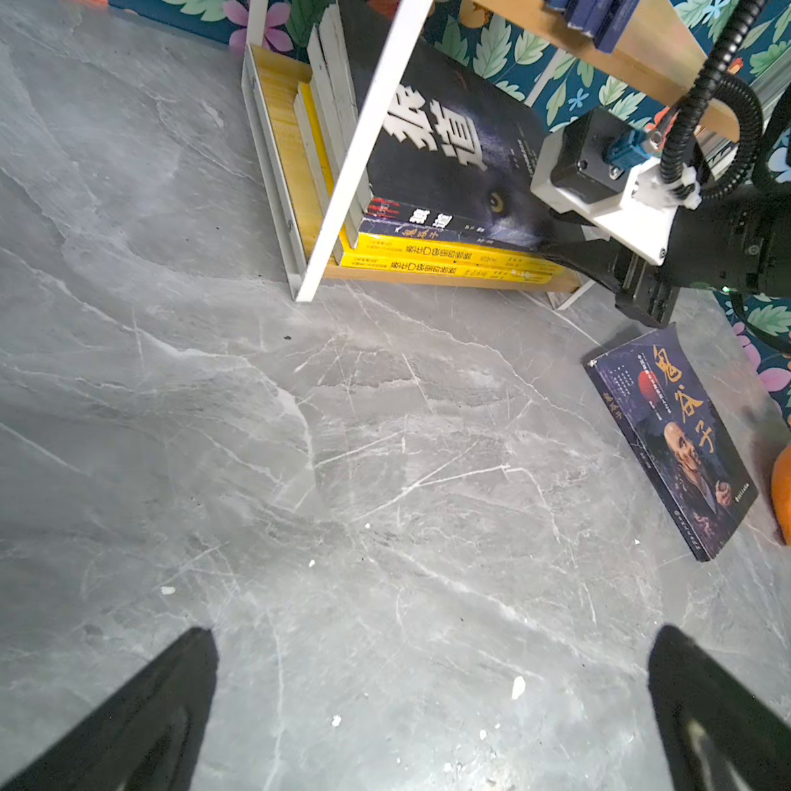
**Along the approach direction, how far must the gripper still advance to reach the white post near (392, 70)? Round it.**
16 centimeters

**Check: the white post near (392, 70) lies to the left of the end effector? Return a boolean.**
true

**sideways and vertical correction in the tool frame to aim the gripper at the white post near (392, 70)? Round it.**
left 1 centimeter and up 12 centimeters

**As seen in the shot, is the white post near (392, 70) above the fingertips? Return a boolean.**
true

